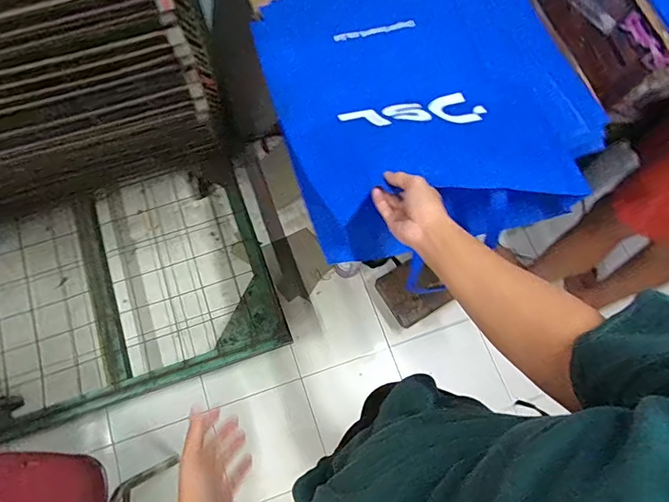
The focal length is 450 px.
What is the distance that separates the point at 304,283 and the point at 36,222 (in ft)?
2.971

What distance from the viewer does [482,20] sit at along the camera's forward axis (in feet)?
2.909

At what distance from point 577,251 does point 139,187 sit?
1487 mm

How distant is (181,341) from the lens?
1.406 metres

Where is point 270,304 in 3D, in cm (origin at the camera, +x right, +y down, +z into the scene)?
(-20.0, 17.1, 137.6)

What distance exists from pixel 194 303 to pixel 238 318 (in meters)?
0.235

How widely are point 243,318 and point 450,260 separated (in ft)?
3.072

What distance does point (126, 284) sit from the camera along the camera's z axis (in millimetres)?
1445

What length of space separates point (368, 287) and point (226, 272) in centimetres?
48.4

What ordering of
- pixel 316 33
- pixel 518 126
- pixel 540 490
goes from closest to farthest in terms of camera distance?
pixel 540 490
pixel 518 126
pixel 316 33

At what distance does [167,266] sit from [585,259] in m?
1.379

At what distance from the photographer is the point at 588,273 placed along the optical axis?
1490 mm

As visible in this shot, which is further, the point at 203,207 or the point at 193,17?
the point at 203,207

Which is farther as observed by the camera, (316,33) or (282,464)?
(282,464)

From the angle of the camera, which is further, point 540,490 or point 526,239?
point 526,239

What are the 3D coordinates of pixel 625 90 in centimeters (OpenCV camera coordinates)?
(50.3, -27.5, 80.5)

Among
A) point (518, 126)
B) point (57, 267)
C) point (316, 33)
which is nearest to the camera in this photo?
point (518, 126)

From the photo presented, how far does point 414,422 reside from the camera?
1.290 ft

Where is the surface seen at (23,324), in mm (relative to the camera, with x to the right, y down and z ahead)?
(-986, 236, 1382)

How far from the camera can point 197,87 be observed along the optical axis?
0.818 metres

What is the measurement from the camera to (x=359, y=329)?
146.1 centimetres

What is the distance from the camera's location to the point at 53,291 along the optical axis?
1385mm

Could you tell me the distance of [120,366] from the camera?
1.283m
